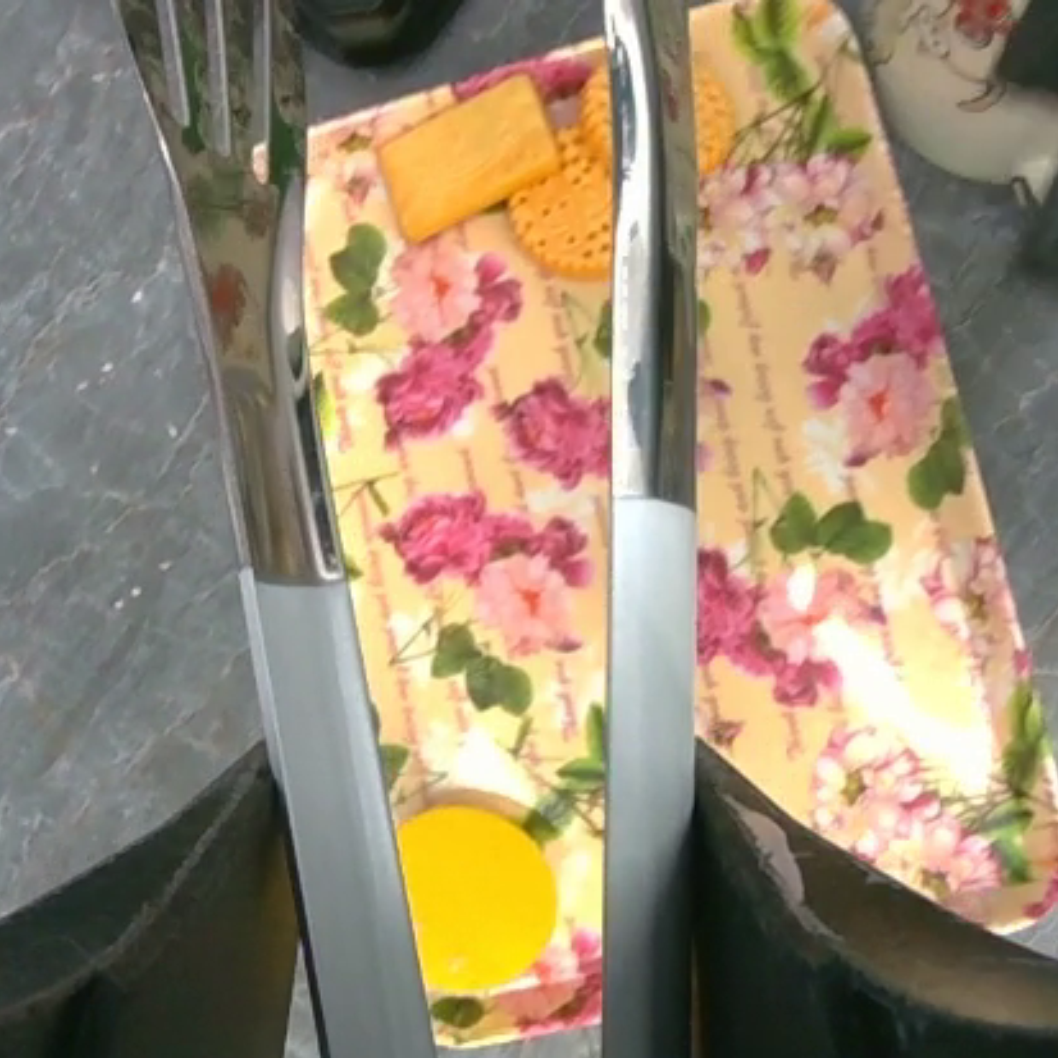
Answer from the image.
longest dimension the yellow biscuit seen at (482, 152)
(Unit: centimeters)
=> 5.4
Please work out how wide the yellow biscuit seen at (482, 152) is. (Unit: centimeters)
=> 3.5
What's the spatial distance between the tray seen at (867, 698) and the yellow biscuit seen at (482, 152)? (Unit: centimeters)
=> 20.7
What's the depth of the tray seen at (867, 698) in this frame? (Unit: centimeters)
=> 34.4
